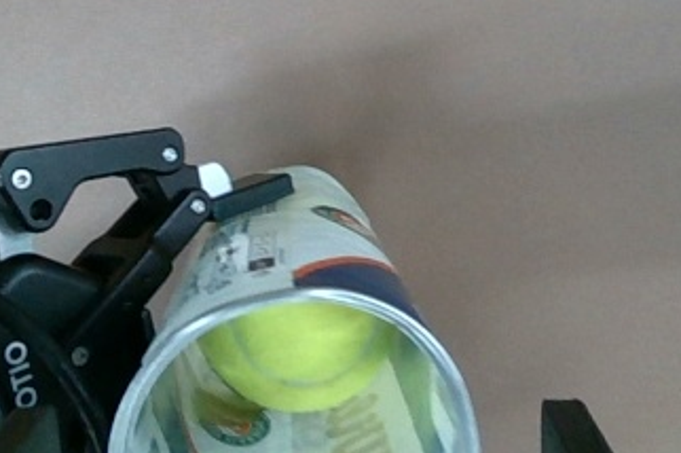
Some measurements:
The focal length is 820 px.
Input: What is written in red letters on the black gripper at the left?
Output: The letters on the black gripper are white, not red.
Input: Would a 5in advance of the TCP along its approach vector fall short of the tennis ball located at column 292, row 350?
Output: No.
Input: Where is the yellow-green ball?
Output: Inside the clear can
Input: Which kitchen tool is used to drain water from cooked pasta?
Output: A colander
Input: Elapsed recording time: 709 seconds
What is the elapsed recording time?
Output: 709 seconds
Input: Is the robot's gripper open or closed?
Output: Open
